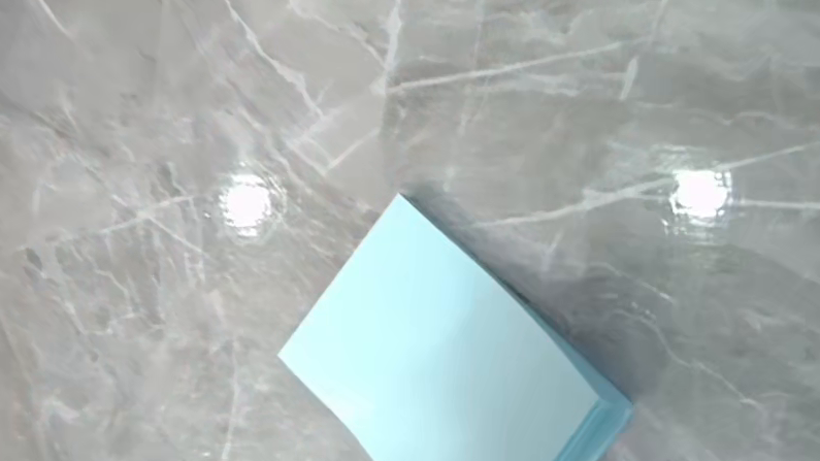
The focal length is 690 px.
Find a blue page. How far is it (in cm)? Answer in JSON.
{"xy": [423, 352], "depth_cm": 17.6}
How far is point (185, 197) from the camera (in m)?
0.21
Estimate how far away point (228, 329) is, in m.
0.20
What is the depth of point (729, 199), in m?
0.17
